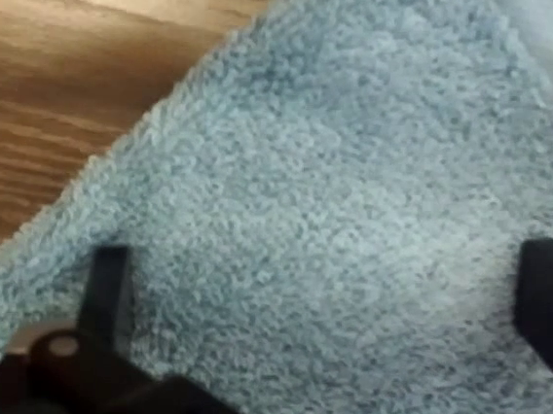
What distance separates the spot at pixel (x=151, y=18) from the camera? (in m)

It's 0.174m away.

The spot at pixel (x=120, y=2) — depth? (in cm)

Looks like 17.3cm.

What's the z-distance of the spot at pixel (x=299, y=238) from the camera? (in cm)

The spot at pixel (x=299, y=238) sits about 16.7cm away.

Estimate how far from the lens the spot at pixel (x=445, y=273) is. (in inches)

Somewhere near 6.8in.

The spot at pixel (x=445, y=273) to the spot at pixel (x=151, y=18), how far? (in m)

Roughly 0.094m in a straight line.

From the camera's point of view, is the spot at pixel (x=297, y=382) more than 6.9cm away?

Yes.

